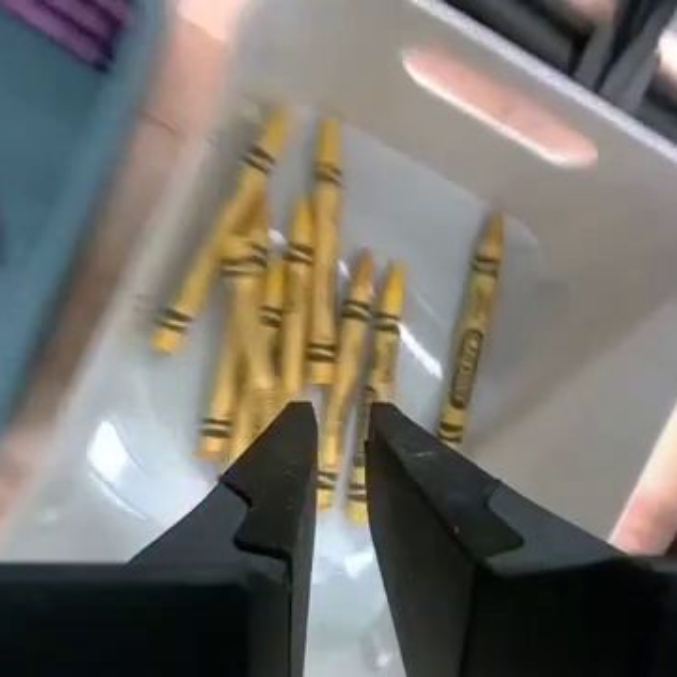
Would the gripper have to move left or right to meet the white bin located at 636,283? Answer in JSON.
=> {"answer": "right"}
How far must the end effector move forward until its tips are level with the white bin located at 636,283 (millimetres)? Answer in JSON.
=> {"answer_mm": 70}
